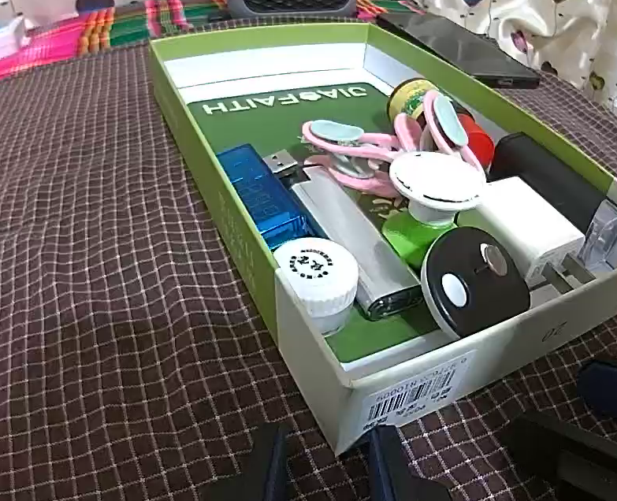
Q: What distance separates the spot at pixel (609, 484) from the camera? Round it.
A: 0.09 m.
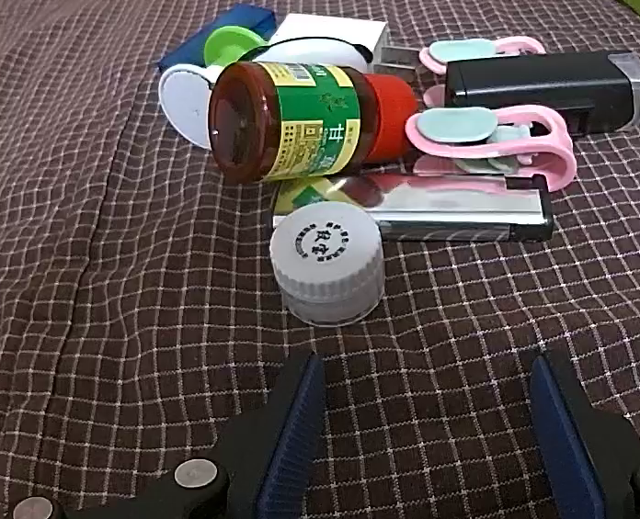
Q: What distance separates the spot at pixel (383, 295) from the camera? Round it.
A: 0.14 m.
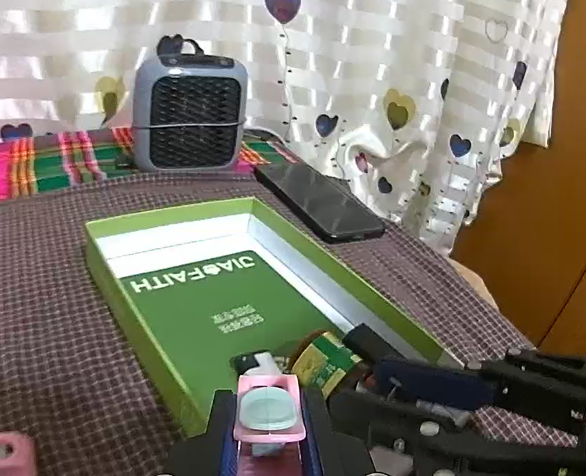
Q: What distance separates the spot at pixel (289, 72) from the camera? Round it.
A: 0.64 m.
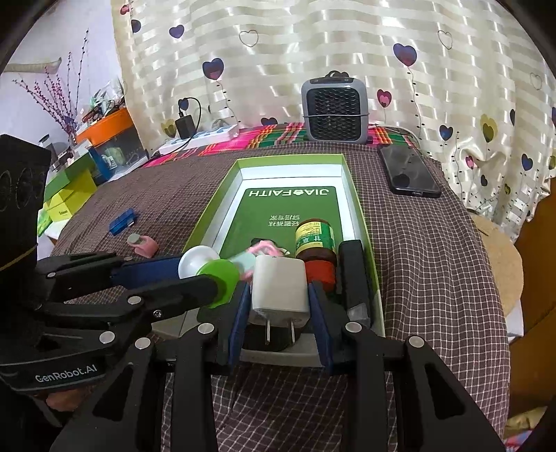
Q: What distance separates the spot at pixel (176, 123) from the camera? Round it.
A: 0.51 m.
